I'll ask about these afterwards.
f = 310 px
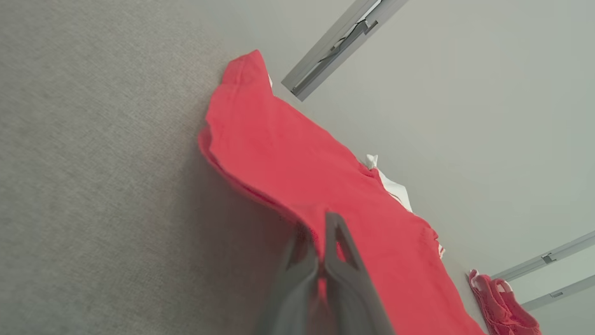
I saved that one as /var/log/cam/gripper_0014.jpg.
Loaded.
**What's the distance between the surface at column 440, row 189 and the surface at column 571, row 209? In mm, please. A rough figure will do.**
422

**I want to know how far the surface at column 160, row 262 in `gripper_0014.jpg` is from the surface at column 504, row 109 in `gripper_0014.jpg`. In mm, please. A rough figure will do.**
818

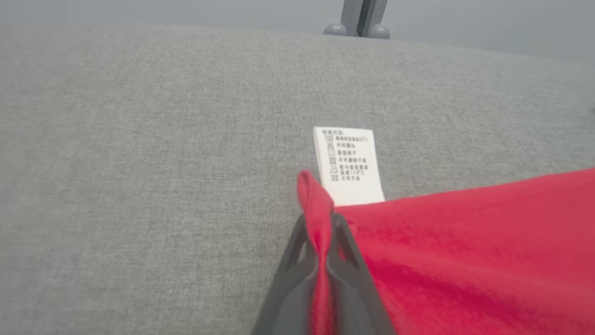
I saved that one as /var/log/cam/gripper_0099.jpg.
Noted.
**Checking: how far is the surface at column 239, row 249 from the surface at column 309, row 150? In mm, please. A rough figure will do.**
60

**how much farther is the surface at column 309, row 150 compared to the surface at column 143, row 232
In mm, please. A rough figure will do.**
33

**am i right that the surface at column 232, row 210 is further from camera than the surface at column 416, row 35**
Nope

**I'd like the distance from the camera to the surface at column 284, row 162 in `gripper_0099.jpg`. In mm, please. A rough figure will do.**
151

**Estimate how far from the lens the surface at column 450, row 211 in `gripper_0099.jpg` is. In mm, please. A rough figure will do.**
126

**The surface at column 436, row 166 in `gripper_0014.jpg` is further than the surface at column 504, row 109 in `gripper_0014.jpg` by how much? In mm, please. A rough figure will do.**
117

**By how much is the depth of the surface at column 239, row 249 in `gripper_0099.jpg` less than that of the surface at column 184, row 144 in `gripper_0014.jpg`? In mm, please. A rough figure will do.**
104

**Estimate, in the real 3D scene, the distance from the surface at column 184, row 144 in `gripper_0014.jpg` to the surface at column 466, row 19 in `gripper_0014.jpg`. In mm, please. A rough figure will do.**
649

